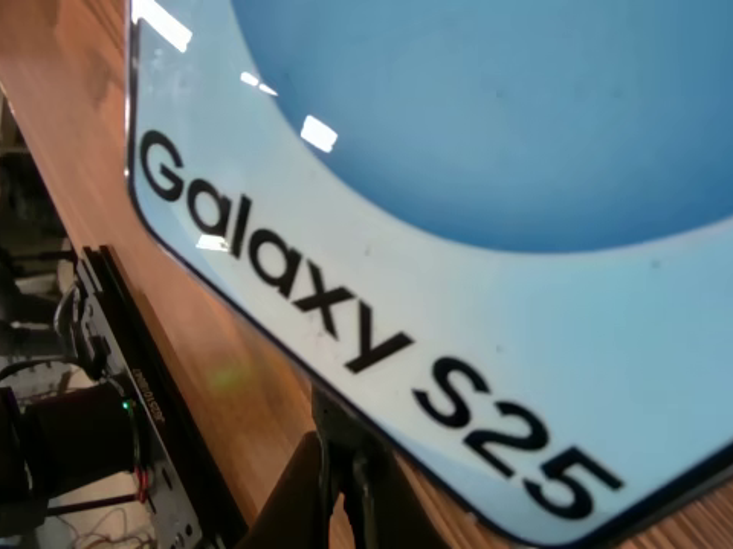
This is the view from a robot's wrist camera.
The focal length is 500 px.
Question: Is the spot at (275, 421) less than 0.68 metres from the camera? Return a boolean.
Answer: true

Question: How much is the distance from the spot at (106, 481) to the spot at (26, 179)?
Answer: It comes to 200.2 centimetres.

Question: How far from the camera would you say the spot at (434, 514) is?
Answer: Maybe 20.6 centimetres.

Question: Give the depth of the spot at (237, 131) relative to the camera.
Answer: Depth: 4.9 centimetres.

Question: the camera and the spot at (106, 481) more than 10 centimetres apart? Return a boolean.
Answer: true

